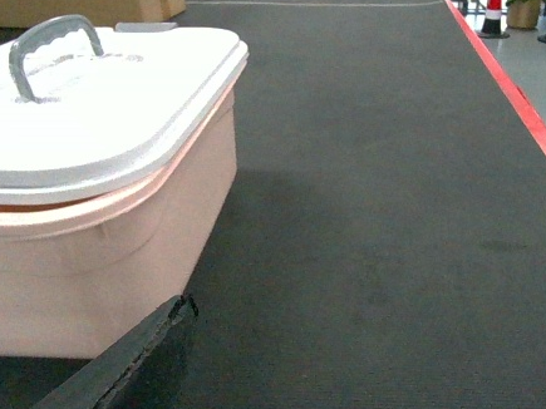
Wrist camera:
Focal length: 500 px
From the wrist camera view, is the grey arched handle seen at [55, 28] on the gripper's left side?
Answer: yep
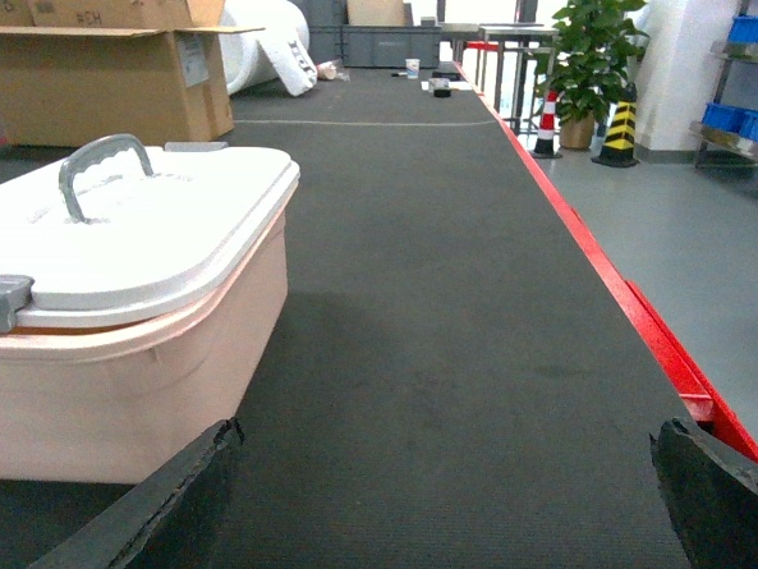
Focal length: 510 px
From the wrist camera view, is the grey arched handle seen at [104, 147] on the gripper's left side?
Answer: yep
